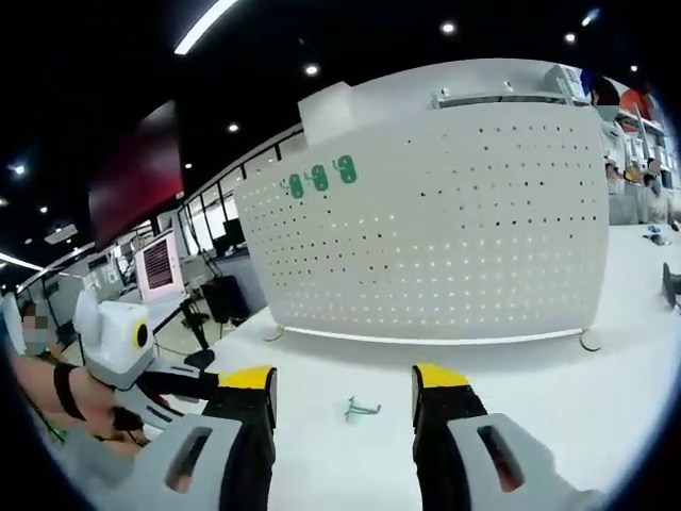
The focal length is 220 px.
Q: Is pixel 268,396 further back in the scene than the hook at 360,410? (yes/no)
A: no
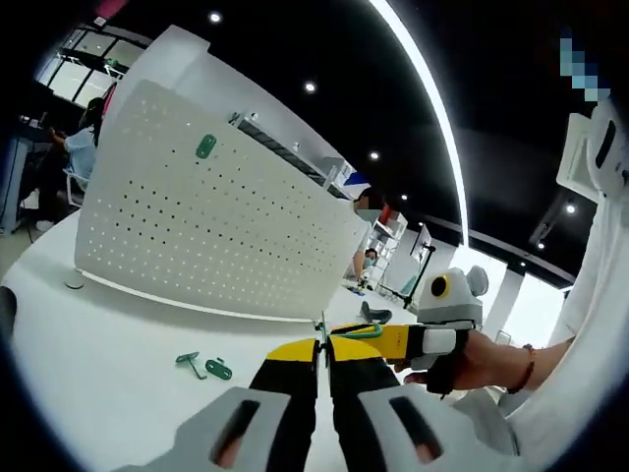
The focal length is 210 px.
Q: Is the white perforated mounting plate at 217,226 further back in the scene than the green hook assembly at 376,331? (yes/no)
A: yes
